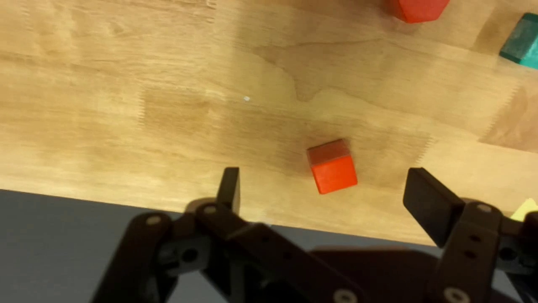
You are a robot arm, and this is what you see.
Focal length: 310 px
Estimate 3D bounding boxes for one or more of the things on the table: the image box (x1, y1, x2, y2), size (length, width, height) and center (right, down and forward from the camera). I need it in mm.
1. red cube: [307, 139, 358, 194], [37, 36, 29], [59, 12, 290] mm

